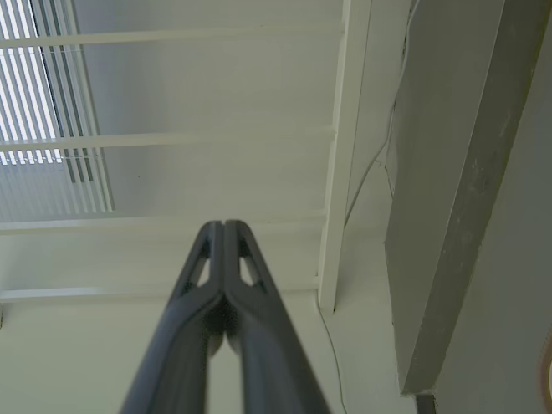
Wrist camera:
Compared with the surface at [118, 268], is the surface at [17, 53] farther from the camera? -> no
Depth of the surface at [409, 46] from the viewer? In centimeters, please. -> 90.4 centimetres
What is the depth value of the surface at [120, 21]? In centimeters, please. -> 88.3 centimetres
